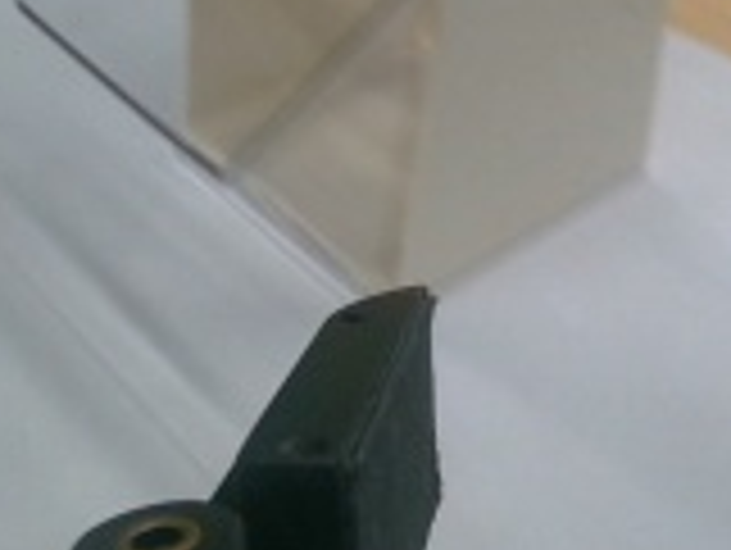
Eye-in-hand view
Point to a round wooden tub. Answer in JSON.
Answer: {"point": null}
